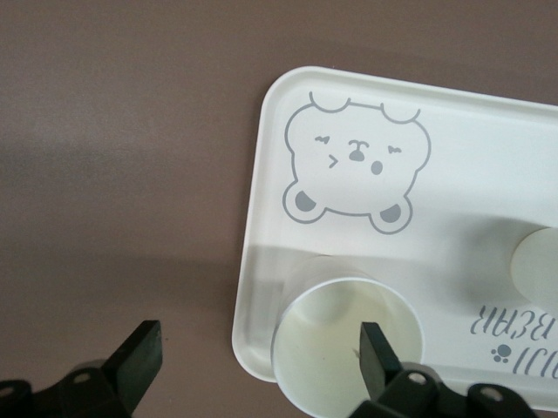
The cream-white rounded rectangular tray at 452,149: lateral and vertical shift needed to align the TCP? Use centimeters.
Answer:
13.2 centimetres right and 10.0 centimetres up
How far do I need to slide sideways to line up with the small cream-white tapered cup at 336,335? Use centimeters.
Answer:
5.0 centimetres right
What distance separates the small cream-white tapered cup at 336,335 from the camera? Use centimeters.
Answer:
approximately 24.4 centimetres
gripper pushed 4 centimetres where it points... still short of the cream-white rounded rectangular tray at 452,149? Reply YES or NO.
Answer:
YES
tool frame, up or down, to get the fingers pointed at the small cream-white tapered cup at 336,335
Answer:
down
